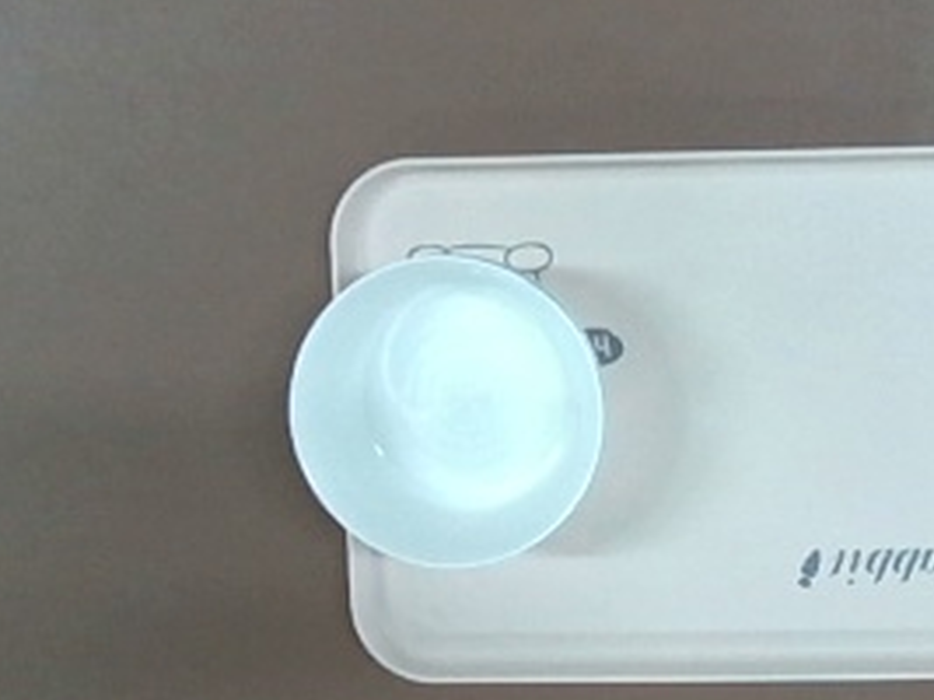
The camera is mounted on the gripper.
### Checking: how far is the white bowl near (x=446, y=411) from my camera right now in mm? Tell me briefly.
It's 550 mm away.

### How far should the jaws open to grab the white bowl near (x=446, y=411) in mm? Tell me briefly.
That'd be about 117 mm.

